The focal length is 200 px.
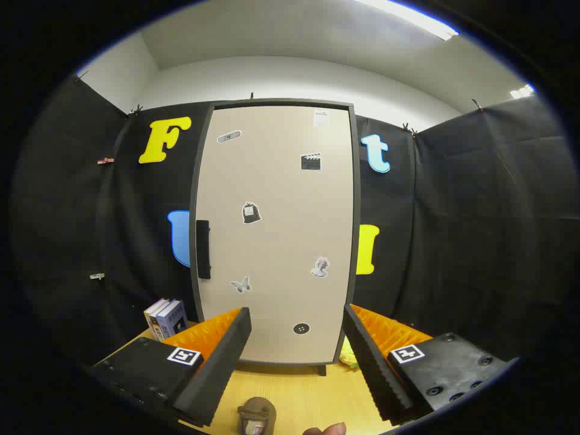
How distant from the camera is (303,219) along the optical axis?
0.395 m

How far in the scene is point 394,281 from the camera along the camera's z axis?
1002mm

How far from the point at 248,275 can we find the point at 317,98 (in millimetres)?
1179

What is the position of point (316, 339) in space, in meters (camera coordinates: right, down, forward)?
(0.059, 0.327, 0.380)

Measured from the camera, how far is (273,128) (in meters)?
0.396

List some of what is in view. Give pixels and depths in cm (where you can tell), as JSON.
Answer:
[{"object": "shoe cabinet", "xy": [275, 232], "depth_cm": 39.2}, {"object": "wooden desk", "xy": [293, 393]}, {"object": "dark vertical handle", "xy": [203, 249], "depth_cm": 37.7}, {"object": "clapperboard", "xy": [310, 161], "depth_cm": 39.7}, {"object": "brownish shoe", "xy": [256, 417]}, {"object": "butterfly", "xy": [240, 286], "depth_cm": 38.3}]

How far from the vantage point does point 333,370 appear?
1.493 ft

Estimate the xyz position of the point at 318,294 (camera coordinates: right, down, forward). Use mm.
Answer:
(60, 186, 385)

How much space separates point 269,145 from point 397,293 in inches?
46.01

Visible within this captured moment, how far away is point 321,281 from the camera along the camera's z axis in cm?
38.7

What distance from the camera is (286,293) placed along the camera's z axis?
1.261 ft

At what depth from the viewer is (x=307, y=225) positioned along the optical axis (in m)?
0.395

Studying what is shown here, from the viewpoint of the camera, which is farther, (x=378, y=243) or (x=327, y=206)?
(x=378, y=243)

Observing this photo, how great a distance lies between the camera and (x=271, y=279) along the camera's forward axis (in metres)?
0.386

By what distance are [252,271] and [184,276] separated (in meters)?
0.664

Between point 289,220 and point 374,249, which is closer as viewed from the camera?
point 289,220

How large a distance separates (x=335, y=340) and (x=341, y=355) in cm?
25.6
